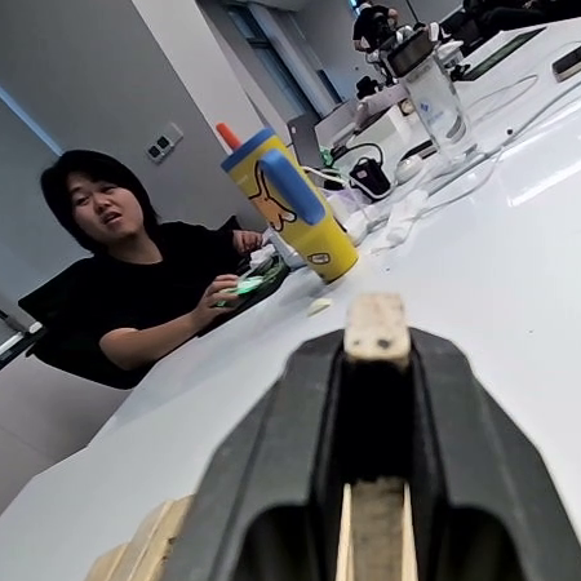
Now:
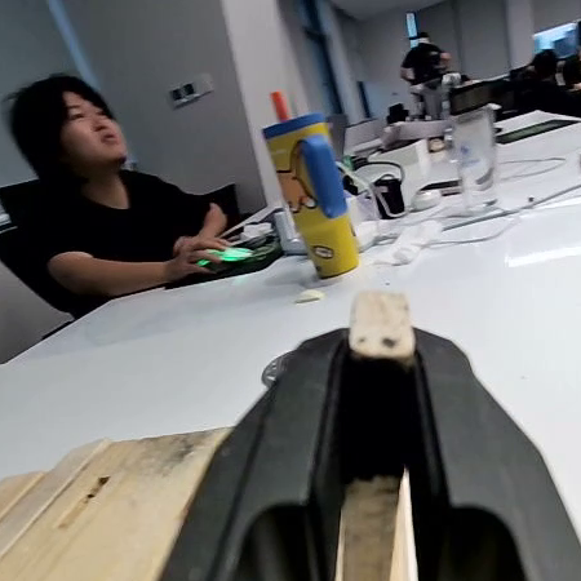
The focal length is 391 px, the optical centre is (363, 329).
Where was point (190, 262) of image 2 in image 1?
[211, 307]
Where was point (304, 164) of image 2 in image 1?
[269, 183]
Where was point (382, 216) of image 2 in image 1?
[371, 200]
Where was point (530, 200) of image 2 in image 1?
[509, 133]
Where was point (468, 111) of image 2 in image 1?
[413, 68]
